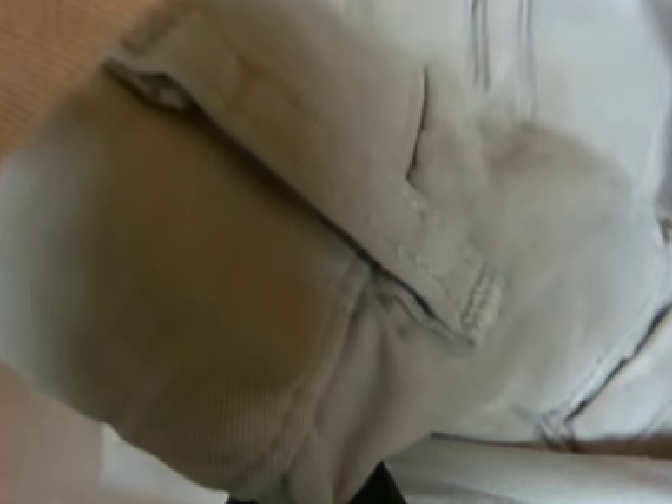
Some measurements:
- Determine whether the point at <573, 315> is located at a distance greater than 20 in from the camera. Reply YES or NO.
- NO.
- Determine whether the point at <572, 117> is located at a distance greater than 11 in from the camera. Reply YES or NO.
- NO.
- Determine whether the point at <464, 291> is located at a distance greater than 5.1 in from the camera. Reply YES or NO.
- YES.
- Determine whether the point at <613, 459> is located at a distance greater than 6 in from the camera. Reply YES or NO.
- YES.
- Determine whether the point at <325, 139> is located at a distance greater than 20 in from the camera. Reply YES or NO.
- NO.
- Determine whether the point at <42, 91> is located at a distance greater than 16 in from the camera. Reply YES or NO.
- NO.
